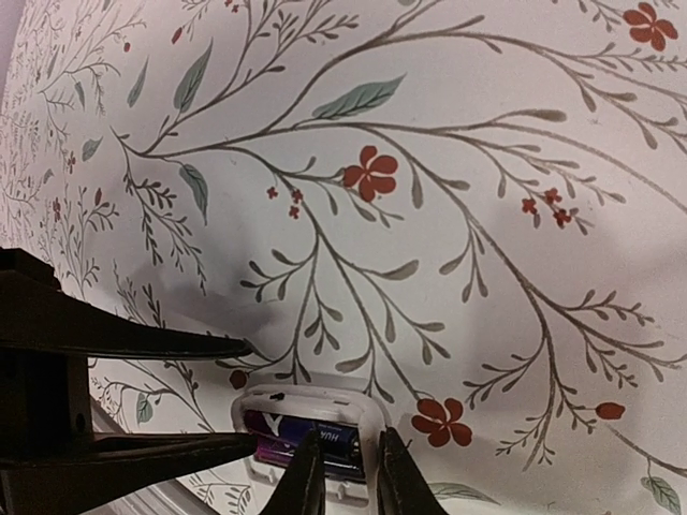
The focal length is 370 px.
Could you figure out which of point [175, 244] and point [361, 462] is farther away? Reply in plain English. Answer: Point [175, 244].
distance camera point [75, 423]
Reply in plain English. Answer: 10.5 centimeters, roughly.
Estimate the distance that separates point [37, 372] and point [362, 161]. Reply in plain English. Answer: Just about 13.4 centimeters.
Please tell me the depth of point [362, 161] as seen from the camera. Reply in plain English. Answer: Around 9.8 centimeters.
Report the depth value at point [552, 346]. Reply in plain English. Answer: Maybe 8.0 centimeters.
